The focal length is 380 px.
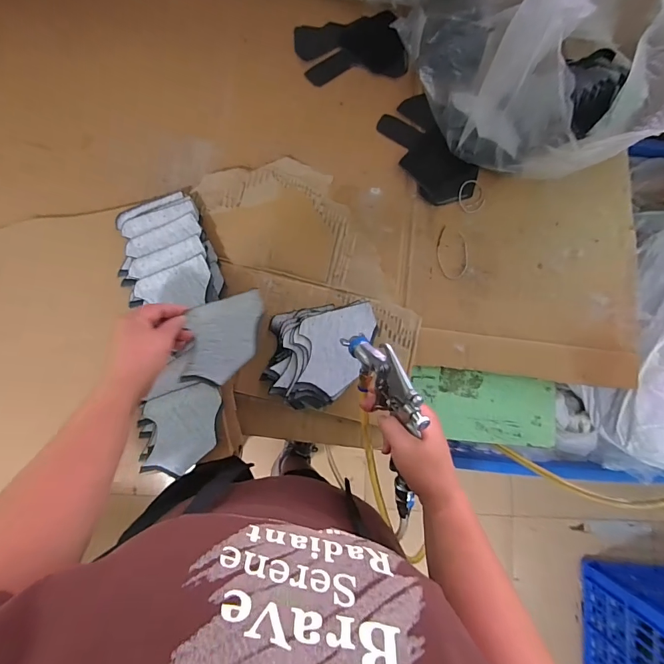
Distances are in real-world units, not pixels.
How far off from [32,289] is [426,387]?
0.616m

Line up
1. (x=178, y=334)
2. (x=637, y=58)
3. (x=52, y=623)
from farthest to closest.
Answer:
(x=637, y=58) > (x=178, y=334) > (x=52, y=623)

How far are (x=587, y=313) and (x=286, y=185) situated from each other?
0.507 m

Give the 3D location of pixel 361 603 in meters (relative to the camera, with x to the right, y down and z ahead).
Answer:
(0.016, 0.158, 0.246)

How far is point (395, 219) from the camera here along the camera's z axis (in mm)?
591

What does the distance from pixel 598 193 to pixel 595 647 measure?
1449 millimetres

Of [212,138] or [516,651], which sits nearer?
[516,651]

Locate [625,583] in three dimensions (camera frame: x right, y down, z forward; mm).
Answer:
(849, 721, 1260)

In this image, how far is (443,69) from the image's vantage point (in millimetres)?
539

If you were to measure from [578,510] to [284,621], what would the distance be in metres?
1.498

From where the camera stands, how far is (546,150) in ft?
1.869

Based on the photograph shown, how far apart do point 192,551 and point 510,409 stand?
520 millimetres

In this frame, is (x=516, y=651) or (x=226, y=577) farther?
(x=516, y=651)

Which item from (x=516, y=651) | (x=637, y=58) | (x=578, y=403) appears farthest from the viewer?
(x=578, y=403)

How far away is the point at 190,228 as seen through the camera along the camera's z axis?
0.523 m

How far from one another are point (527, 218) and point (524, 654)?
1.777ft

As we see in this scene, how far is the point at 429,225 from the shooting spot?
0.600 meters

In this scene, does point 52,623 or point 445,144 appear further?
point 445,144

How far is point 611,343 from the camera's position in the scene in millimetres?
612

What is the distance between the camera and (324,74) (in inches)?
23.55

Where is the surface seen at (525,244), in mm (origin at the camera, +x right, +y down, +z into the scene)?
(303, -143, 615)

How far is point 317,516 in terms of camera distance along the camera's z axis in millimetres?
430

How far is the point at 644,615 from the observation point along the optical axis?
1.188m
